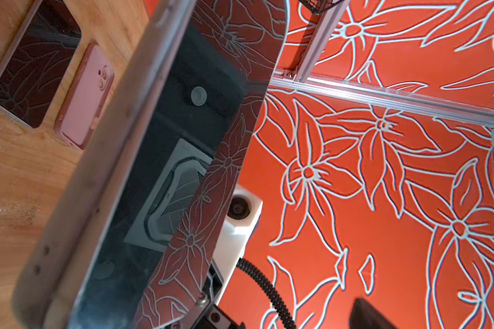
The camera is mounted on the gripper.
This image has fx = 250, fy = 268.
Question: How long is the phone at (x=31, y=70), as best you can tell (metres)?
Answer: Somewhere around 0.147 m.

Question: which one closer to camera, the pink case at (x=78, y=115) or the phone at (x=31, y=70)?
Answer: The phone, by the look of it.

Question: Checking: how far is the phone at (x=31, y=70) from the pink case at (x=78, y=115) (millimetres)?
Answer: I'd say 105 mm.

